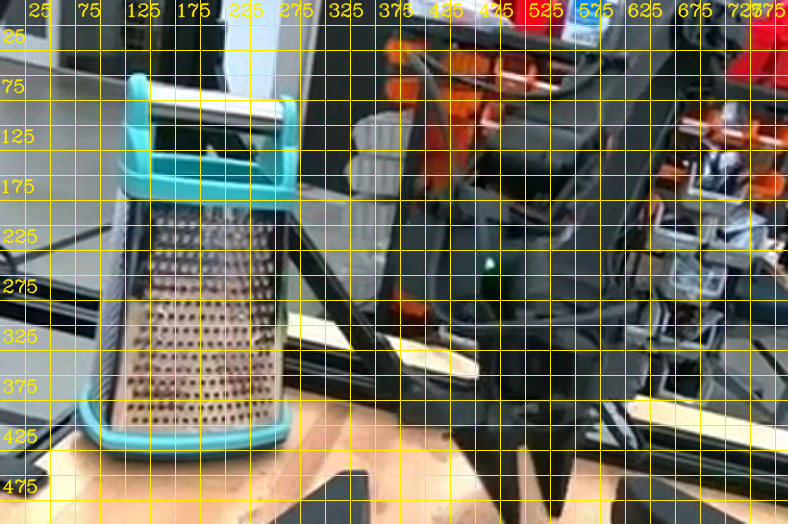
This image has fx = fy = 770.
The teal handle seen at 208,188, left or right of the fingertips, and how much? left: 14.6 cm
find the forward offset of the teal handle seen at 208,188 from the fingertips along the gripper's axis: approximately 41.4 cm
